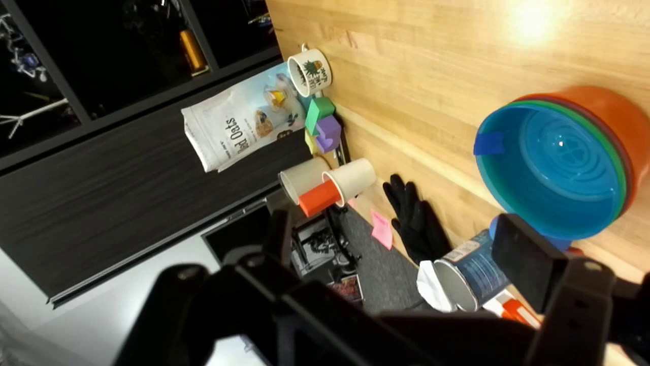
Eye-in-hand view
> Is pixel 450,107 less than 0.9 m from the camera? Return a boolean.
true
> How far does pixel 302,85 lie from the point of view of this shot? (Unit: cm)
about 74.5 cm
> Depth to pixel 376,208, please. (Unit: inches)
about 33.4 in
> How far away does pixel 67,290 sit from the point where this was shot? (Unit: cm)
about 115.0 cm
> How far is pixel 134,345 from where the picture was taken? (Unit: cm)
about 7.9 cm
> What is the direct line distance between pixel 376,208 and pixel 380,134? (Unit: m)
about 0.242 m
